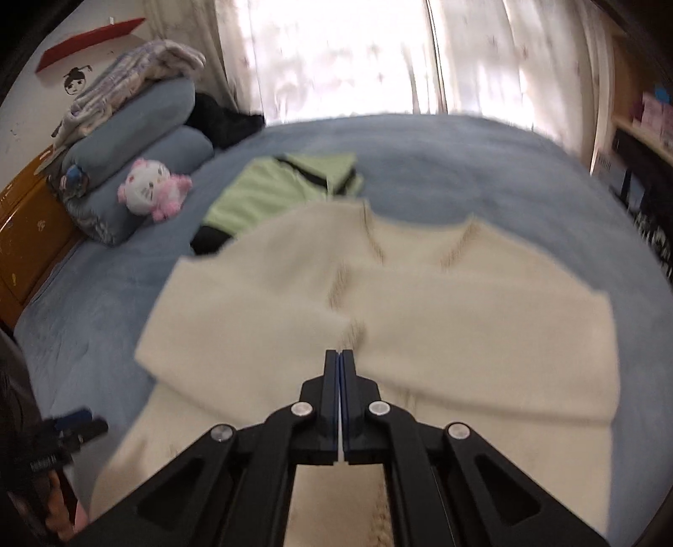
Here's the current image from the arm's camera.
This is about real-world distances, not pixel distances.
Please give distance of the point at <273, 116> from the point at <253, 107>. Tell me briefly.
Roughly 13.3 cm.
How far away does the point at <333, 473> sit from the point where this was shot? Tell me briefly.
Looks like 17.3 cm.
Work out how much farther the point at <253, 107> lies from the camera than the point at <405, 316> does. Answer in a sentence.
Depth difference is 80.5 cm.
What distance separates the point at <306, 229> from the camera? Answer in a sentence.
That's 35.8 cm.
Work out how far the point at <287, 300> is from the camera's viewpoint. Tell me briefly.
Approximately 31.0 cm.
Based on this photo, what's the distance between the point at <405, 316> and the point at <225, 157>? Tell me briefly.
91.6 cm or so.
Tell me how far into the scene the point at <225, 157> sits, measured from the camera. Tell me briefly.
Maybe 82.2 cm.
